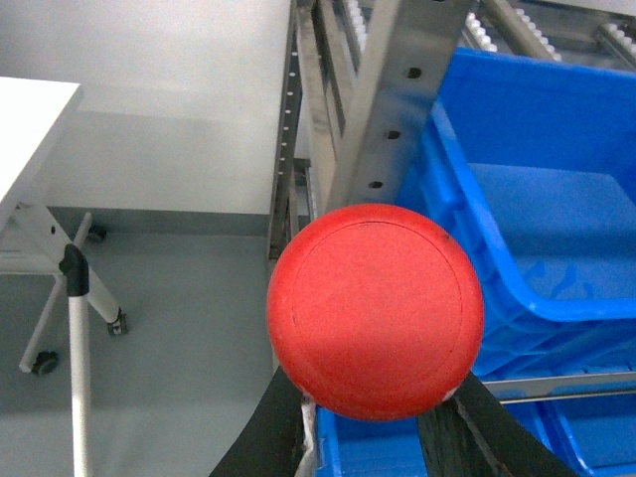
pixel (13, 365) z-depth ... 1.06 metres
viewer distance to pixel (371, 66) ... 0.30 metres
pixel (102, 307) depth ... 1.05 metres
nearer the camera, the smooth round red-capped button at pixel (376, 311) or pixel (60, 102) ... The smooth round red-capped button at pixel (376, 311)
